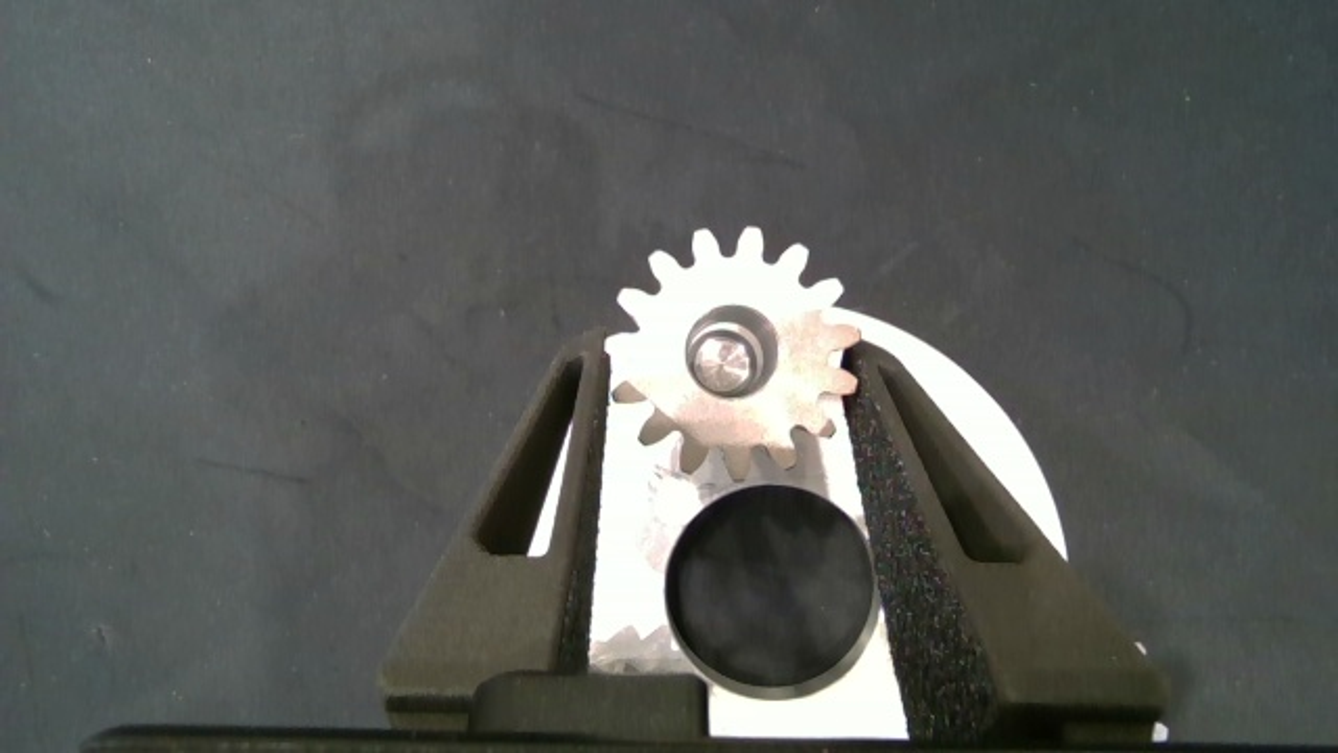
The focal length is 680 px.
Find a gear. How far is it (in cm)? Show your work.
Position in the image: (726, 362)
Opposite edges: (609, 353), (837, 353)
Size in the image = 837 - 609 = 228 px
True size ≈ 3.7 cm
Depth = focal length · true size / size in the image = 680 · 3.7 / 228 = 11.0 cm
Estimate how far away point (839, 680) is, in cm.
15.5
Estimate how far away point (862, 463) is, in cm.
11.0
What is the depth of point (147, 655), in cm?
17.2
